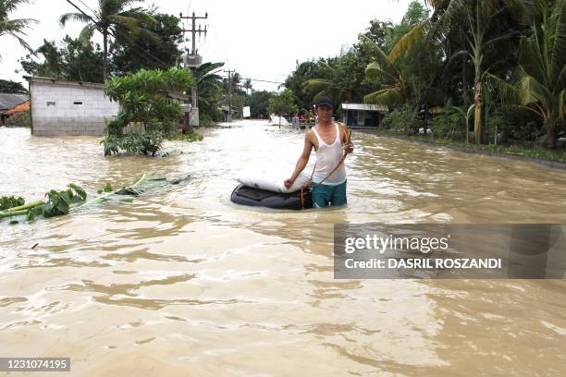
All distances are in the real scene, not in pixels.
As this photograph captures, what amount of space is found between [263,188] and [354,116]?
35257 millimetres

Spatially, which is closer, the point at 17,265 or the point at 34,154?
the point at 17,265

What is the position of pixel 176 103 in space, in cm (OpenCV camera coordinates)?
(-334, -268, 1499)

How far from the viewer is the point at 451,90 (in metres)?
24.8

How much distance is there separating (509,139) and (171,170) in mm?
13370

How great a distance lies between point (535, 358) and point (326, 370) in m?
1.10

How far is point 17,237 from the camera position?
16.6 ft

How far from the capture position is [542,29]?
44.1 ft

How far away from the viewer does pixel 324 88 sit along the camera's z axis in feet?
136

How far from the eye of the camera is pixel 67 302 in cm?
322

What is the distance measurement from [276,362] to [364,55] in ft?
117

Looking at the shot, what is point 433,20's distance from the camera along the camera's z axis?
17.4 metres

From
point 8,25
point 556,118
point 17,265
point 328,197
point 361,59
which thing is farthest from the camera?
point 361,59

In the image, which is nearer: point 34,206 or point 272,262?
point 272,262

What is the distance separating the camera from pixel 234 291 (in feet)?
11.3

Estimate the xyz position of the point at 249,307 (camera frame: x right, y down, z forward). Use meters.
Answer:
(-0.22, 0.78, 3.16)

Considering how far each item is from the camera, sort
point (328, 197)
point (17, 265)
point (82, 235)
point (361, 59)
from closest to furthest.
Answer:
1. point (17, 265)
2. point (82, 235)
3. point (328, 197)
4. point (361, 59)

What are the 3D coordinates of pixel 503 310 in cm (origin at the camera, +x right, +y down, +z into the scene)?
(143, 79, 310)

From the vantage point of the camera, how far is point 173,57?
37812 millimetres

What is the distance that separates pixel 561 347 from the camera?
102 inches

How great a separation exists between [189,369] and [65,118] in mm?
23614

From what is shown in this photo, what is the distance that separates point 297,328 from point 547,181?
326 inches

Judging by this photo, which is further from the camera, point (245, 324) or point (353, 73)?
point (353, 73)
